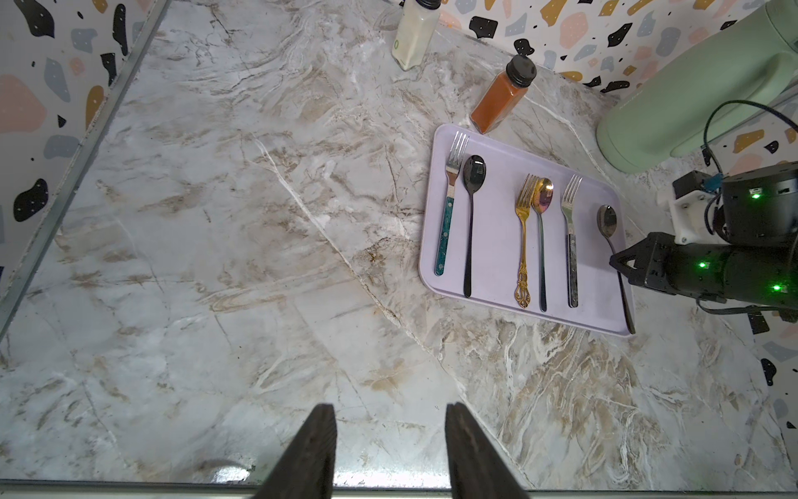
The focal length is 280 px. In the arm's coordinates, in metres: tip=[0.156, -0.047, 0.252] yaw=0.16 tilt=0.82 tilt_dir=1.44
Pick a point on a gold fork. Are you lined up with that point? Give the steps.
Gold fork: at (525, 196)
Where the gripper would land, going straight down: (331, 373)
Offset right in the image ~ 0.294 m
Offset up in the image ~ 0.247 m
Image right, in the arm's axes = (cos(yaw), sin(yaw)) = (cos(0.16), sin(0.16)) = (0.987, 0.159)
Image up, in the arm's axes = (-sin(yaw), cos(yaw)) = (-0.159, 0.987)
Move = offset right * image right + offset up * image up = 0.294 * (0.987, 0.159) + 0.247 * (-0.159, 0.987) = (0.251, 0.291) m
Goal = tip + move = (0.156, -0.047) + (0.251, 0.291) = (0.407, 0.244) m
Length of the move = sqrt(0.251**2 + 0.291**2) = 0.384 m
Lined up (within 0.02 m)? 0.384 >= 0.02, so no
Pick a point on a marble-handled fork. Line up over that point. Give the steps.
Marble-handled fork: at (455, 158)
Where the gripper would land, going straight down: (331, 373)
Offset right in the image ~ 0.174 m
Offset up in the image ~ 0.294 m
Image right, in the arm's axes = (cos(yaw), sin(yaw)) = (cos(0.16), sin(0.16)) = (0.987, 0.159)
Image up, in the arm's axes = (-sin(yaw), cos(yaw)) = (-0.159, 0.987)
Move = offset right * image right + offset up * image up = 0.174 * (0.987, 0.159) + 0.294 * (-0.159, 0.987) = (0.125, 0.318) m
Goal = tip + move = (0.156, -0.047) + (0.125, 0.318) = (0.281, 0.271) m
Length of the move = sqrt(0.125**2 + 0.318**2) = 0.342 m
Lined up before moving (within 0.02 m)? 0.342 >= 0.02, so no
